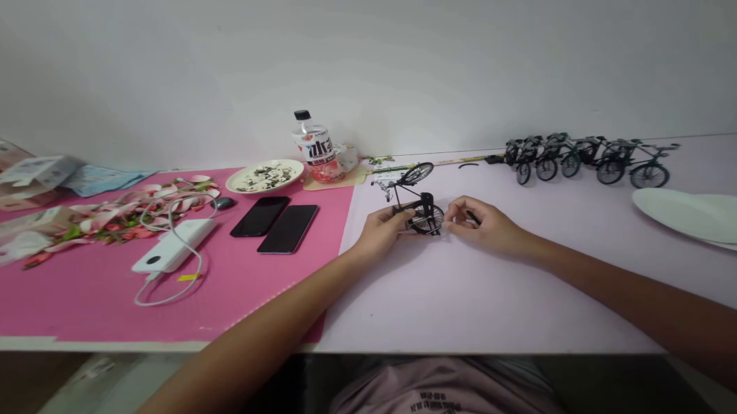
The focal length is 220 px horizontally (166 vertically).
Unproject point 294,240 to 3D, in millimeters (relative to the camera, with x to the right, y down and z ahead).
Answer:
(-144, 88, 445)

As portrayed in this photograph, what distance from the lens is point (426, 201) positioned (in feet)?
1.199

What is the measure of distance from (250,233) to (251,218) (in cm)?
5.5

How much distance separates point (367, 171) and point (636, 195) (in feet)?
1.870

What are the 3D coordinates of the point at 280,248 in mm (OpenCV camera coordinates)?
(-166, 105, 436)

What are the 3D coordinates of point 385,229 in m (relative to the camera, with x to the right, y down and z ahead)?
(0.025, 0.045, 0.322)

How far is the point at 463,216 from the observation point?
365 millimetres

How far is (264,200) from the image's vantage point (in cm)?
58.5

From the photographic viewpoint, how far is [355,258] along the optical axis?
0.309 metres

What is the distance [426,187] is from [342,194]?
8.25 inches

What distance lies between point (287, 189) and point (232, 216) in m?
0.149

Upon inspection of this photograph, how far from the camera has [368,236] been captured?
31.9cm

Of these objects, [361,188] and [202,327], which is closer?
[202,327]

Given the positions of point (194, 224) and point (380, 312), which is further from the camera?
point (194, 224)

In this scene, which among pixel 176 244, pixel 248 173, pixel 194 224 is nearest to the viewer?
pixel 176 244

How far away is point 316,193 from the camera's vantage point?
579mm

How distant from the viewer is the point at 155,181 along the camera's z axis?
81.4 centimetres

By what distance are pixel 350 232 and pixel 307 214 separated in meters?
0.128

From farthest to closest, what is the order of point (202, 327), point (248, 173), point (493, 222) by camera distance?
point (248, 173) → point (202, 327) → point (493, 222)

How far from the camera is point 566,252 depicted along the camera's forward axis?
259mm

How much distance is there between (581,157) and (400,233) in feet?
1.739

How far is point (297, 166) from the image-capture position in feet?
2.247
